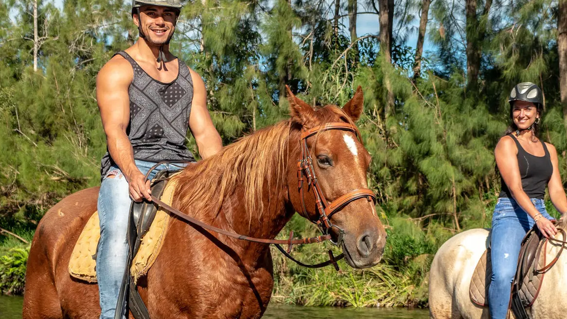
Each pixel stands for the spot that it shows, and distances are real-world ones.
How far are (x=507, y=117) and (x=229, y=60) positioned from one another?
21.6 feet

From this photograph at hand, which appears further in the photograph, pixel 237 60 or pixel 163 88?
pixel 237 60

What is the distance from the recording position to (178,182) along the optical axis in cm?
490

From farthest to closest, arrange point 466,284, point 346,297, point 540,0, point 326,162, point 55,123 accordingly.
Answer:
point 55,123 > point 346,297 > point 540,0 > point 466,284 > point 326,162

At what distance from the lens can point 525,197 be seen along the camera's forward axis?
22.1 ft

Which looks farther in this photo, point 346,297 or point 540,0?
point 346,297

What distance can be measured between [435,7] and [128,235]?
12789 mm

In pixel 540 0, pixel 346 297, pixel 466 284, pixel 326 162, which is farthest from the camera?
pixel 346 297

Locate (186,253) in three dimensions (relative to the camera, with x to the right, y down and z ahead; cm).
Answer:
(-49, 48, 455)

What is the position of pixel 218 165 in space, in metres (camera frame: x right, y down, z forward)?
(-0.34, 0.03, 4.74)

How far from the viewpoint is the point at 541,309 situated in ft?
21.8

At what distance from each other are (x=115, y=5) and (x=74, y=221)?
30.7 metres

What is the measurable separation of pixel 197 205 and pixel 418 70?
1493 cm

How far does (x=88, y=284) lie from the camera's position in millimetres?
5146

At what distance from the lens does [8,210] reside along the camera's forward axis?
2300 cm

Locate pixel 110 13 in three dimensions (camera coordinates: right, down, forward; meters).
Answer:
(-6.56, -5.55, 34.73)

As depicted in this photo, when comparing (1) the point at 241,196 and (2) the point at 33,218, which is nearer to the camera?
(1) the point at 241,196

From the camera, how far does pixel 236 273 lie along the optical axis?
14.7ft

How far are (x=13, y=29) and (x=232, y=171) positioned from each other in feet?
117

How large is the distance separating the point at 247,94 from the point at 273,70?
2.64ft

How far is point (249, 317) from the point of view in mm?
4495

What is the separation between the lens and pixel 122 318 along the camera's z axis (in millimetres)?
4679

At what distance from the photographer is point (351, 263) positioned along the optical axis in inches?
151
